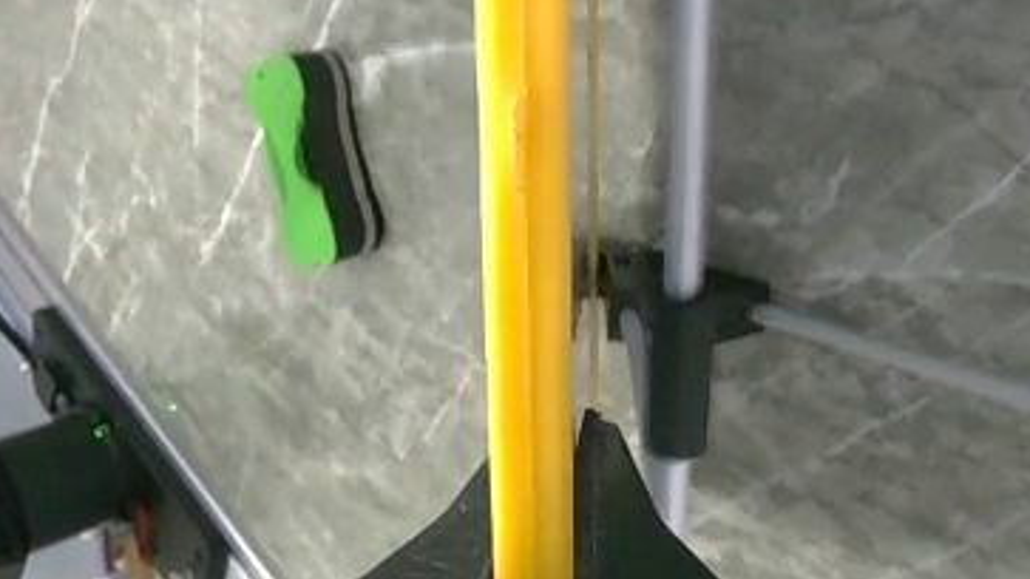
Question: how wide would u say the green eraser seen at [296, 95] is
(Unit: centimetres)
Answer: I'd say 3.1 cm.

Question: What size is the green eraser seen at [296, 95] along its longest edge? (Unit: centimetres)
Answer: Looks like 7.0 cm.

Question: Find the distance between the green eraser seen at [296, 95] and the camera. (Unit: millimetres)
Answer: The depth is 371 mm.

